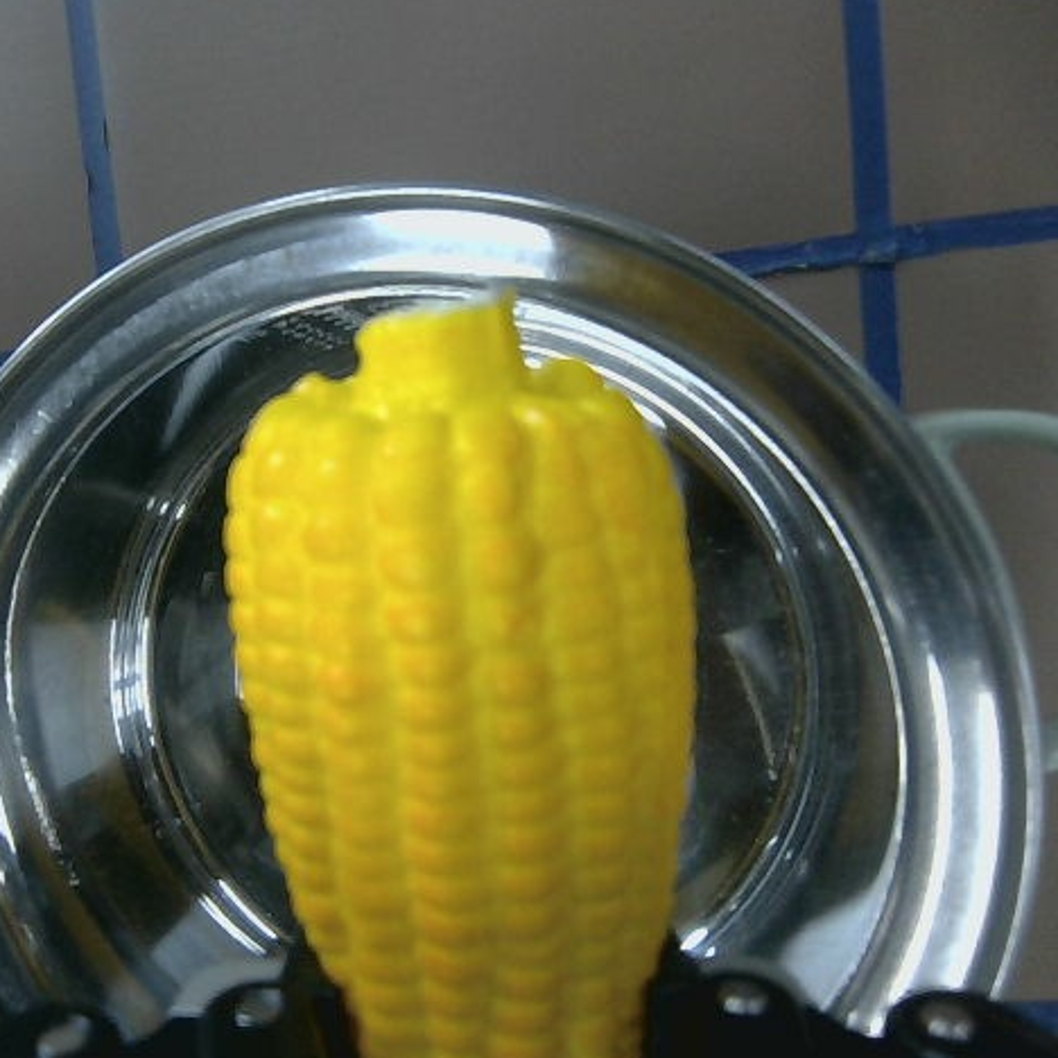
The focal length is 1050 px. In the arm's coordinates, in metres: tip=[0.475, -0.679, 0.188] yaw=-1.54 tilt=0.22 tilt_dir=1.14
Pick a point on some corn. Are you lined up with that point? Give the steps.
Corn: at (462, 604)
Where the gripper would land: (471, 912)
Gap right in the picture: about 0.007 m
Gap up in the picture: about 0.051 m
Picture right, in the arm's axes = (cos(yaw), sin(yaw)) = (cos(-1.54), sin(-1.54)) = (0.031, -1.000)
Picture up, in the arm's axes = (-sin(yaw), cos(yaw)) = (1.000, 0.031)
Move = gap right * picture right + gap up * picture up = 0.007 * (0.031, -1.000) + 0.051 * (1.000, 0.031) = (0.051, -0.005) m
New position = tip + move = (0.475, -0.679) + (0.051, -0.005) = (0.526, -0.684) m
Distance to move = sqrt(0.051^2 + (-0.005)^2) = 0.051 m
Lined up (within 0.02 m)? 0.051 >= 0.02, so no
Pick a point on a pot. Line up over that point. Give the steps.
Pot: at (59, 781)
Where the gripper would land: (471, 912)
Gap right in the picture: about -0.118 m
Gap up in the picture: about -0.003 m
Picture right, in the arm's axes = (cos(yaw), sin(yaw)) = (cos(-1.54), sin(-1.54)) = (0.031, -1.000)
Picture up, in the arm's axes = (-sin(yaw), cos(yaw)) = (1.000, 0.031)
Move = gap right * picture right + gap up * picture up = -0.118 * (0.031, -1.000) + (-0.003) * (1.000, 0.031) = (-0.007, 0.118) m
New position = tip + move = (0.475, -0.679) + (-0.007, 0.118) = (0.468, -0.561) m
Distance to move = sqrt((-0.007)^2 + 0.118^2) = 0.118 m
Already lined up (within 0.02 m)? 0.118 >= 0.02, so no
